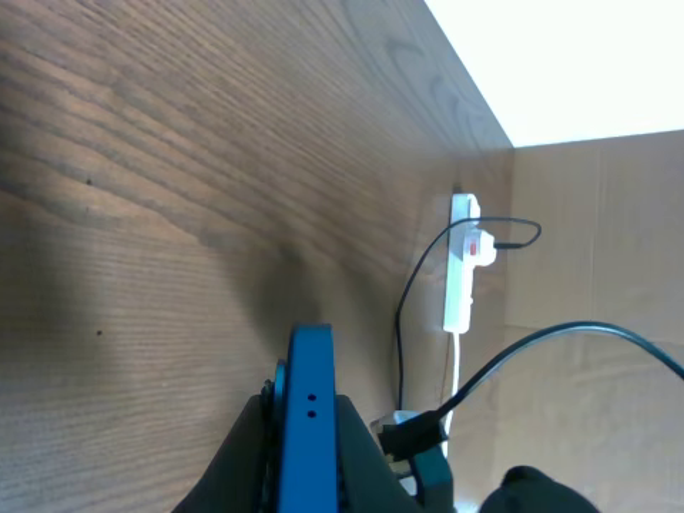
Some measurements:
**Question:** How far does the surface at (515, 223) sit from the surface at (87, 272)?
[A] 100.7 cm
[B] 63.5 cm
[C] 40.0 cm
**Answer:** A

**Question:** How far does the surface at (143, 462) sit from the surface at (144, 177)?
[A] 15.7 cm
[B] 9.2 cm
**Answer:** A

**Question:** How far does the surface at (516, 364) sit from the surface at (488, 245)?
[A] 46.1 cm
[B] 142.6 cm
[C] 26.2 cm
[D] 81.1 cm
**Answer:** A

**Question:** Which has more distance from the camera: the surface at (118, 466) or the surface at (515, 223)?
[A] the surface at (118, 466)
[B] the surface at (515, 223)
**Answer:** B

